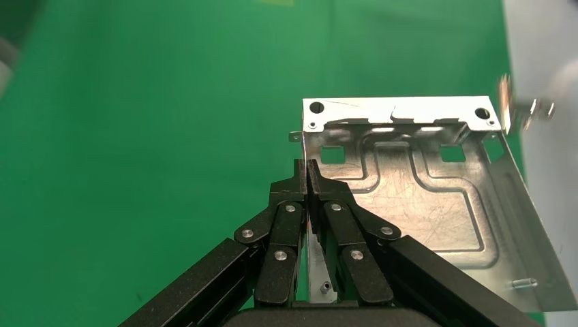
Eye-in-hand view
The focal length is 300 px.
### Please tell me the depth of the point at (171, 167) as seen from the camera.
0.299m.

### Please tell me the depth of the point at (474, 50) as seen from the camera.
0.385m.

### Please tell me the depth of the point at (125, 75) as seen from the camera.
0.319m.

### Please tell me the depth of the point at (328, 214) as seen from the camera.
0.111m.

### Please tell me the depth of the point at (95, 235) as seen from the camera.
0.273m.

